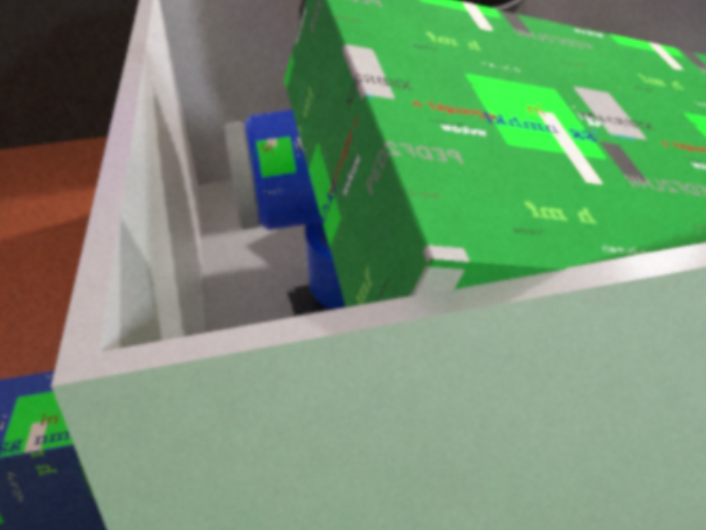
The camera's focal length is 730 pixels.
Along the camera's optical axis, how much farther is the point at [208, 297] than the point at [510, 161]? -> My estimate is 34.9 centimeters.
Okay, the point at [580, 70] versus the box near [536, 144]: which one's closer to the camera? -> The box near [536, 144] is closest.
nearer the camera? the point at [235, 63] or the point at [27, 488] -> The point at [27, 488], it seems.
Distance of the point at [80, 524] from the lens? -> About 41.5 centimeters from the camera.
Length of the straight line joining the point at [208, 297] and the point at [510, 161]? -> 39.8 centimeters or so.
